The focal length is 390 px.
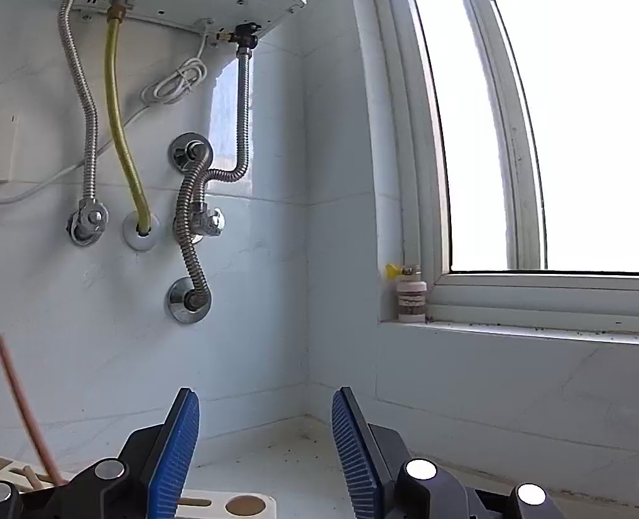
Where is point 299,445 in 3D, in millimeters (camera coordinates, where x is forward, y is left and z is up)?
(583, 27, -304)

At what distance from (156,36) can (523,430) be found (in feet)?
2.373

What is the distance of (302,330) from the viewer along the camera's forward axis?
2.111 ft

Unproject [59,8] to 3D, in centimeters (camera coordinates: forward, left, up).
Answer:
(37.1, 34.4, 37.8)

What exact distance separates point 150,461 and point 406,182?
57.5 centimetres

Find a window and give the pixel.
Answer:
[581,127]

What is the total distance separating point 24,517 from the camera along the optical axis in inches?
1.97

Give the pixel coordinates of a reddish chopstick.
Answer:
(22, 403)

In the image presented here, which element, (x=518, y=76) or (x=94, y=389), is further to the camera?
(x=518, y=76)

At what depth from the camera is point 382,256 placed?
0.560 metres

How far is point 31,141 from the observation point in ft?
1.178

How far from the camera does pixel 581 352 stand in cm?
34.1

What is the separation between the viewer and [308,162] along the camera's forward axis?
665mm

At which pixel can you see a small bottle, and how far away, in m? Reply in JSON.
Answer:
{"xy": [411, 293], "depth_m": 0.541}

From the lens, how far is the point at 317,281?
64.2cm

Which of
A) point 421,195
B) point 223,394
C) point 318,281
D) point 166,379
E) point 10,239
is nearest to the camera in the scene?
point 10,239

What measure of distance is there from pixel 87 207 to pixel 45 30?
0.292 metres

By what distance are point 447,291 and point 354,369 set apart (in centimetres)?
18.4

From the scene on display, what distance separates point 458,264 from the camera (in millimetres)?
570

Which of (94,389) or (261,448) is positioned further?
(261,448)
